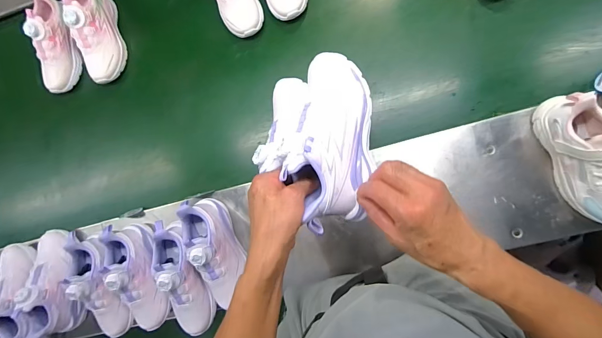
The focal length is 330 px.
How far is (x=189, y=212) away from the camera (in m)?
0.621

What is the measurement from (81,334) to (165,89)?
0.630 metres

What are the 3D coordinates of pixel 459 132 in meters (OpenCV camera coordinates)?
(0.306, -0.072, 0.633)

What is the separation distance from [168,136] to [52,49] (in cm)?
33.6

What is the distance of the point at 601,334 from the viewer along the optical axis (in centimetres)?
30.0

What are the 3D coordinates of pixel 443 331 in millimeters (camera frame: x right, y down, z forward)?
(142, 161, 334)

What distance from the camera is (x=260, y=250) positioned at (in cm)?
37.1

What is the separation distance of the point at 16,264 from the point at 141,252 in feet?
1.090

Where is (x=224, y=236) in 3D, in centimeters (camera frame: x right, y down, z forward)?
(-14.6, 13.0, 64.2)

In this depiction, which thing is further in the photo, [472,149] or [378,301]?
[472,149]

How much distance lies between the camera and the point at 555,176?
0.592m

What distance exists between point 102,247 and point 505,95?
866 millimetres

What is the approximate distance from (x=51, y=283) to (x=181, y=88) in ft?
1.607

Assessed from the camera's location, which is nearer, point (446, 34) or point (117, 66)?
point (446, 34)

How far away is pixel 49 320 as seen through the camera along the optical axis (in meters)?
0.695

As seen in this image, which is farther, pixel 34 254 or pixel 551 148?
pixel 34 254

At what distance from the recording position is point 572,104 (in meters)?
0.531

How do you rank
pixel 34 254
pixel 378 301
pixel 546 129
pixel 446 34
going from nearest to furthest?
pixel 378 301 < pixel 546 129 < pixel 446 34 < pixel 34 254

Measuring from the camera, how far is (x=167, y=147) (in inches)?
30.52

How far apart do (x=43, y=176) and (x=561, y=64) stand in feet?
3.941

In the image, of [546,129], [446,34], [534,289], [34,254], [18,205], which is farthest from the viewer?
[18,205]

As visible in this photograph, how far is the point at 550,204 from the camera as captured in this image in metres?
0.601

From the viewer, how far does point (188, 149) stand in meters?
0.787
